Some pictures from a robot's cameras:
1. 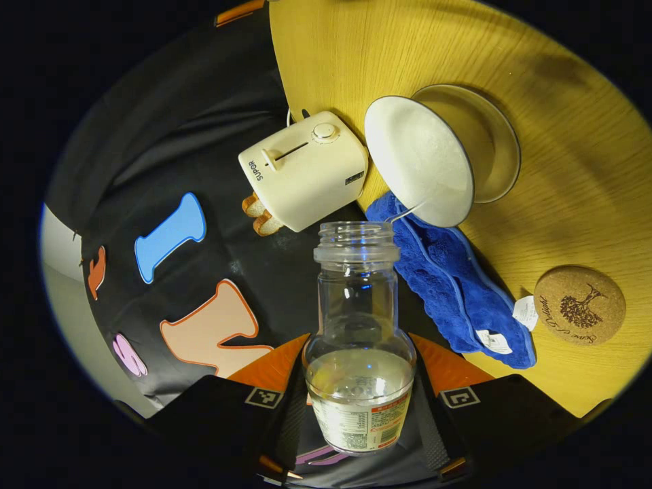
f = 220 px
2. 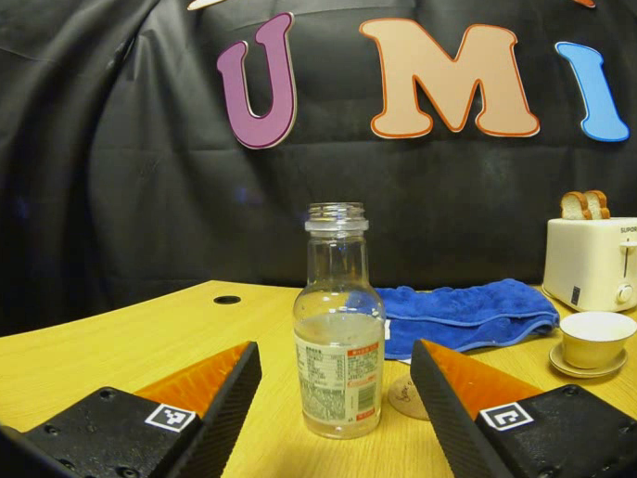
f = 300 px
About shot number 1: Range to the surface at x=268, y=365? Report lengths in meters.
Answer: roughly 0.091 m
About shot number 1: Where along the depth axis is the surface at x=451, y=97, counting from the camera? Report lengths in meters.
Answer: roughly 0.089 m
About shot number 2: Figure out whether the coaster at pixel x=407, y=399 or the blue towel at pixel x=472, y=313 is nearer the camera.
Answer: the coaster
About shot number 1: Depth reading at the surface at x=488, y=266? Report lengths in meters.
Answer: roughly 0.190 m
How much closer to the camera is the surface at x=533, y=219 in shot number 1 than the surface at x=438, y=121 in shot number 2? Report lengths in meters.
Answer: 0.367 m
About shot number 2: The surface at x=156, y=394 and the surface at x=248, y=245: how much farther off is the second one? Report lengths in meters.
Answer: roughly 0.556 m
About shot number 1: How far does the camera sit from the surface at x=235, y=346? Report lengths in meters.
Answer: roughly 0.380 m
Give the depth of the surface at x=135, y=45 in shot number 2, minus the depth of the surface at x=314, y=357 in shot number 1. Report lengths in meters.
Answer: 0.510 m
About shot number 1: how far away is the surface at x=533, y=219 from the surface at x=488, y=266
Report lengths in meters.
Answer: roughly 0.103 m
